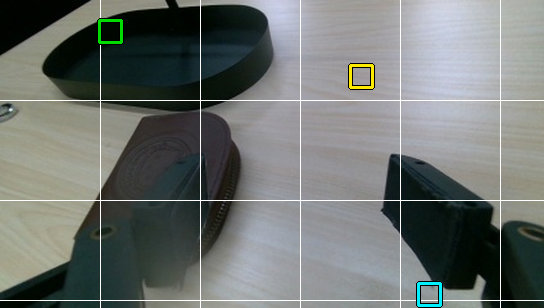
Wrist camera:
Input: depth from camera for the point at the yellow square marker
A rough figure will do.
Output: The camera is 10 inches from the point at the yellow square marker.
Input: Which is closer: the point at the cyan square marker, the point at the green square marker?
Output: The point at the cyan square marker sits closer.
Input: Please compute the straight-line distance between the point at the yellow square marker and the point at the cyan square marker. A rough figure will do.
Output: I get 7 inches.
